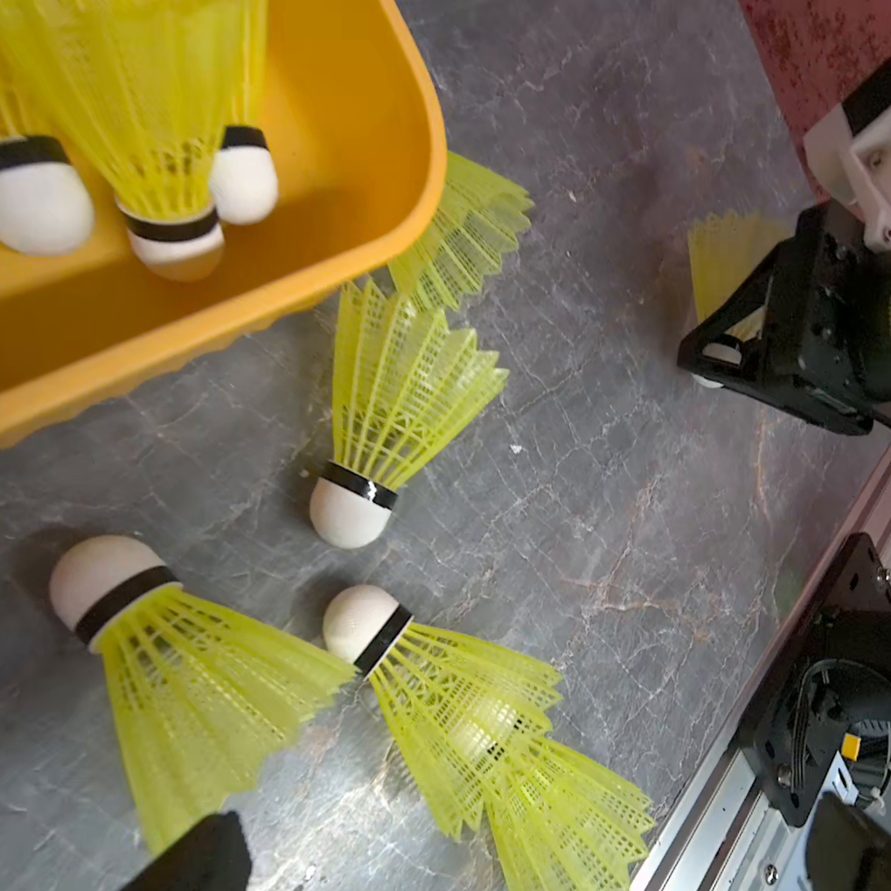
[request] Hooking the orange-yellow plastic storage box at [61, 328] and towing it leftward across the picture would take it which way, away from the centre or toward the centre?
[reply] away from the centre
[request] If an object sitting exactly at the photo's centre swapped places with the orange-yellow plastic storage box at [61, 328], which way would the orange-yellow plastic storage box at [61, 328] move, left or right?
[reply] right
